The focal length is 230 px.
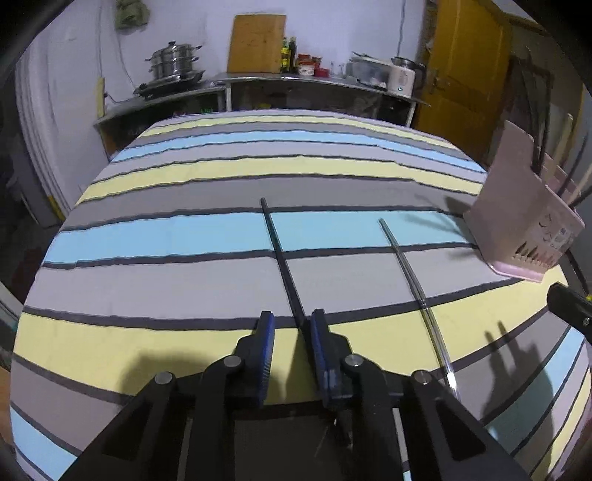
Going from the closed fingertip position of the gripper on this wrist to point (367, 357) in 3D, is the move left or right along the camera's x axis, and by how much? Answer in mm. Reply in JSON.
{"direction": "right", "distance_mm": 44}

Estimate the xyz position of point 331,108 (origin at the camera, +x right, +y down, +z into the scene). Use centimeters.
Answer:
(24.8, -97.2, 122.4)

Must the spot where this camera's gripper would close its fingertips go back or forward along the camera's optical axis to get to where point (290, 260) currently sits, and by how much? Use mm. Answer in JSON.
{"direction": "forward", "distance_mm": 29}

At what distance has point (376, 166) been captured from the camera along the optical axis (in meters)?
0.262

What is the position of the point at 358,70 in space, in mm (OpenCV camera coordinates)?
(408, -1177, 1008)

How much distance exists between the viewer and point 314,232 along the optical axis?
0.585 ft

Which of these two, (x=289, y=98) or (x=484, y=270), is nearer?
(x=484, y=270)

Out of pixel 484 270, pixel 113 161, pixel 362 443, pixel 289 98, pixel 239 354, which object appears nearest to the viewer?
pixel 362 443

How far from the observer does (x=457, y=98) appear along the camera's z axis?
93.0 cm

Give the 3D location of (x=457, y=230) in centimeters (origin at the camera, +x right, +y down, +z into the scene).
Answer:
(17.9, -3.1, 19.9)

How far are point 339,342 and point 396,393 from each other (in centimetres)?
3.4

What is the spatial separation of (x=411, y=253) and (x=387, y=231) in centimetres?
2.9

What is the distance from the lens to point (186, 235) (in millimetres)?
167

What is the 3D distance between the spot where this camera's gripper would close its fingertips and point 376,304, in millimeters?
56

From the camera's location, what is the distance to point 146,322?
120 millimetres

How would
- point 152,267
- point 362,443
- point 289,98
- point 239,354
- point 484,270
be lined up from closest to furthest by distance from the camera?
point 362,443 < point 239,354 < point 152,267 < point 484,270 < point 289,98

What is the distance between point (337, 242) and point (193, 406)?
0.481ft

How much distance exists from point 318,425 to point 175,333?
96 mm

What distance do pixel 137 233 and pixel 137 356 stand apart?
10.9 centimetres

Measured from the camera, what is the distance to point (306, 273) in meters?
0.153

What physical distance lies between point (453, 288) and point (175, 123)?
0.526m

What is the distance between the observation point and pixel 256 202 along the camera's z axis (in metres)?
0.197

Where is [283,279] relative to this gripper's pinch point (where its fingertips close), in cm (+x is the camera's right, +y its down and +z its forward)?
(-0.6, -2.1, 1.8)

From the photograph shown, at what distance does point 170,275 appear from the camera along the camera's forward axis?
143mm

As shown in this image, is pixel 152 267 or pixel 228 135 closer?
pixel 152 267

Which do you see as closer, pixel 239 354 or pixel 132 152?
pixel 239 354

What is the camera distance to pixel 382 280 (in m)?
0.153
